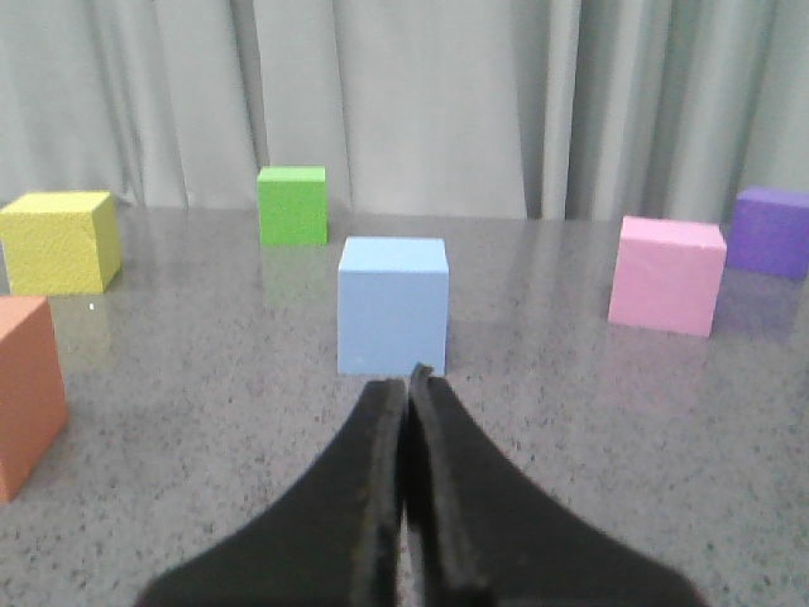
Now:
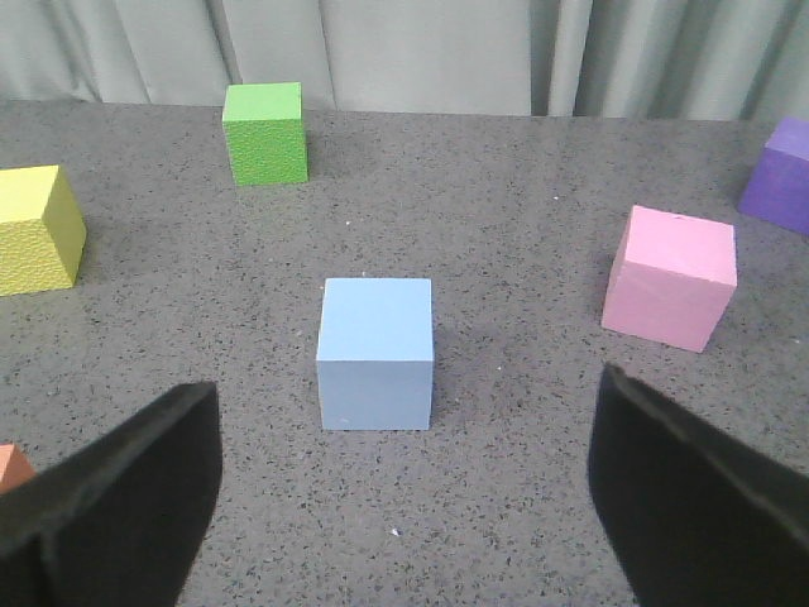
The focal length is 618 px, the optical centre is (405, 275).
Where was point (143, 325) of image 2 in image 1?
[166, 314]
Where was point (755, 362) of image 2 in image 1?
[763, 344]
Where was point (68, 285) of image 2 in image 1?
[99, 289]
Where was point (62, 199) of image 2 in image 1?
[109, 218]
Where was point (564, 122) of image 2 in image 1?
[557, 224]
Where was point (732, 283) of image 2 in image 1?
[722, 248]
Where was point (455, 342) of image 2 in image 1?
[467, 328]
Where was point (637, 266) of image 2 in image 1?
[633, 242]
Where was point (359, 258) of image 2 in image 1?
hidden
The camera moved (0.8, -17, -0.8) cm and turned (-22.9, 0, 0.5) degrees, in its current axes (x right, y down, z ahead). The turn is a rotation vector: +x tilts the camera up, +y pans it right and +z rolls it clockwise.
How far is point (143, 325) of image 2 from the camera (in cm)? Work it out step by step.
In image 1: (166, 314)
Lens distortion: small
Corrected for the turn = (166, 314) rotated by (22.9, 0, -0.5) degrees = (152, 61)
Shift in y = 61 - 325 = -264 px
Pixels from centre = 61 - 275 = -214 px
Depth = (focal length * move down - pixels from centre * move ahead) / shift = (618 * (-17) - (-214) * (-0.8)) / (-264) = (-10506 - 171.2) / (-264) = -10677.2 / (-264) = 40.4 cm
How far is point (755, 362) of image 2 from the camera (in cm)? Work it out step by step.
In image 1: (763, 344)
Lens distortion: small
Corrected for the turn = (763, 344) rotated by (22.9, 0, -0.5) degrees = (776, 88)
Shift in y = 88 - 362 = -274 px
Pixels from centre = 88 - 275 = -187 px
Depth = (focal length * move down - pixels from centre * move ahead) / shift = (618 * (-17) - (-187) * (-0.8)) / (-274) = (-10506 - 149.6) / (-274) = -10655.6 / (-274) = 38.9 cm
